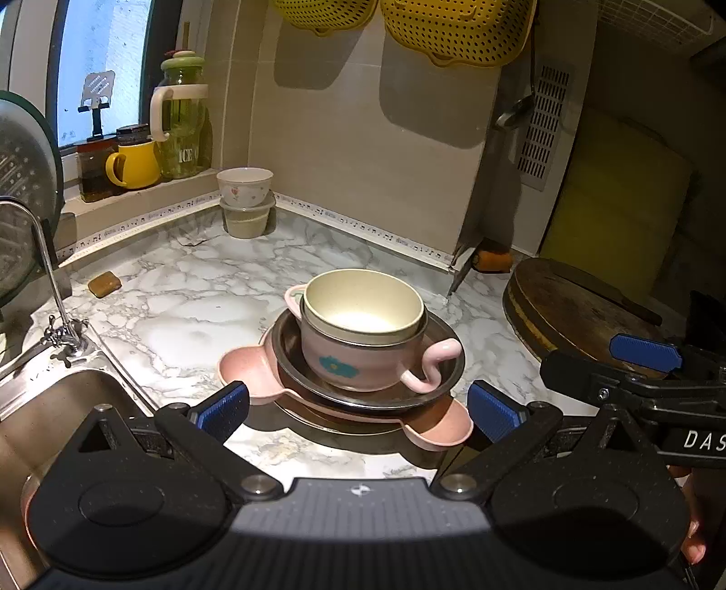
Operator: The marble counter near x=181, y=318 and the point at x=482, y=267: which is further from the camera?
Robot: the point at x=482, y=267
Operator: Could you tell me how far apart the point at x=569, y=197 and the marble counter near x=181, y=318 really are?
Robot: 0.82 meters
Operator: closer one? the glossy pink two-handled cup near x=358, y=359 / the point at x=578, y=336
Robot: the glossy pink two-handled cup near x=358, y=359
